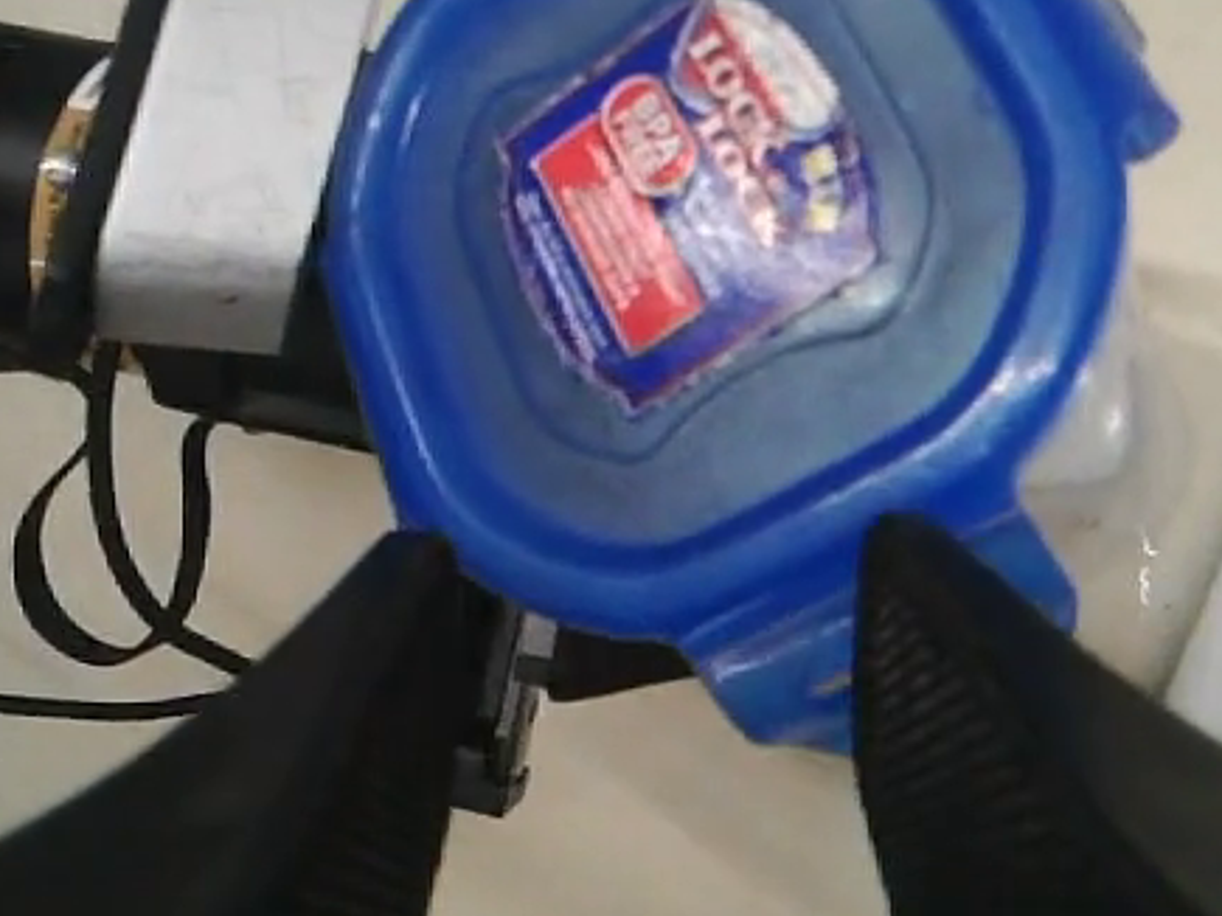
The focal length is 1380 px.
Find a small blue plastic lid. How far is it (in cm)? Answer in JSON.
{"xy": [737, 217], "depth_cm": 13.0}
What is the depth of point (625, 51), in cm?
13.8
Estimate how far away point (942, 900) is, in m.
0.095
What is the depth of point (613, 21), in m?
0.140
